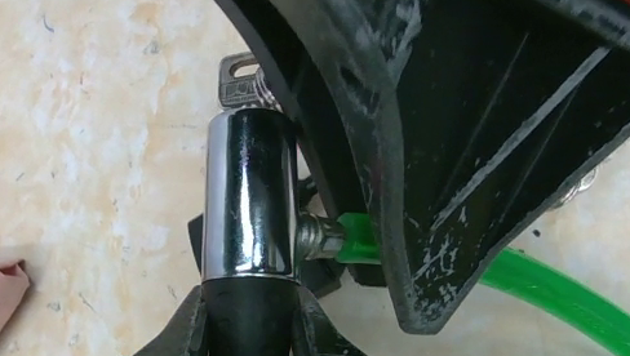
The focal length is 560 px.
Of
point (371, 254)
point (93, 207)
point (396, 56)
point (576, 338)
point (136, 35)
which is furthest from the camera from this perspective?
point (136, 35)

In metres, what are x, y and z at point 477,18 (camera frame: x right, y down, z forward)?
(0.027, -0.026, 0.099)

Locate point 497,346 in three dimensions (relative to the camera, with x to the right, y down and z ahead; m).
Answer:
(0.065, 0.060, 0.202)

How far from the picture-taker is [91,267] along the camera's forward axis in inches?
11.31

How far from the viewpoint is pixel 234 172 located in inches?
4.88

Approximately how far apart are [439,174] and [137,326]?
203mm

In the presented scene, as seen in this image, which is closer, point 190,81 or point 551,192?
point 551,192

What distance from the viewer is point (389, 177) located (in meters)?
0.105

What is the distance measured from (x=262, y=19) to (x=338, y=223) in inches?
2.00

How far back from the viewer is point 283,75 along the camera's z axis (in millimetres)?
124

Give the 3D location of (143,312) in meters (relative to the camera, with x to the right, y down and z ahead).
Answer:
(-0.085, 0.067, 0.266)

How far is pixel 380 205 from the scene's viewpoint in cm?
11.0

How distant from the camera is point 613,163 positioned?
0.674 feet

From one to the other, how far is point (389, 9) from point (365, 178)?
0.036m

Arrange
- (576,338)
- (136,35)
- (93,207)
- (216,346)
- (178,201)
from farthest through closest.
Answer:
(136,35), (93,207), (178,201), (576,338), (216,346)

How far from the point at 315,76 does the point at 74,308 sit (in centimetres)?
22.4

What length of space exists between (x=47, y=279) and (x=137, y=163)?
3.38 inches

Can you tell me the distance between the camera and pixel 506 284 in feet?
0.488

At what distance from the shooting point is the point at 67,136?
1.059 ft

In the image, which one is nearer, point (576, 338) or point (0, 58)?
point (576, 338)

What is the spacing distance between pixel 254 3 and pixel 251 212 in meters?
0.043

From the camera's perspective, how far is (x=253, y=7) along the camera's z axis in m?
0.115
